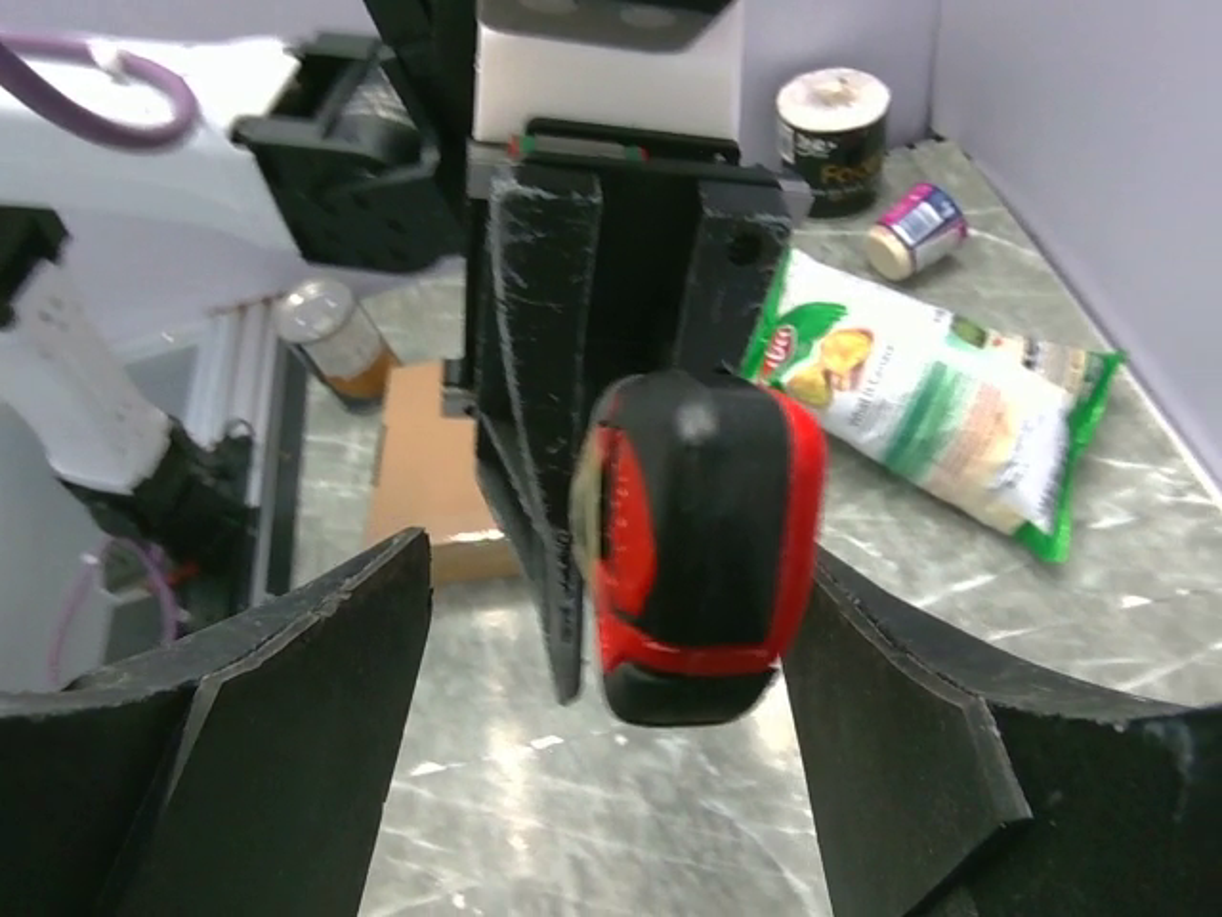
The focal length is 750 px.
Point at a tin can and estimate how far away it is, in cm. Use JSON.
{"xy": [829, 109], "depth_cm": 67.8}
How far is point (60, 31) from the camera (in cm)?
58.5
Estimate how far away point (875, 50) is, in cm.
73.2
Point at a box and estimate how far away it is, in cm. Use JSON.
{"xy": [426, 488], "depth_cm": 58.2}
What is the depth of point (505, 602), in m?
0.59
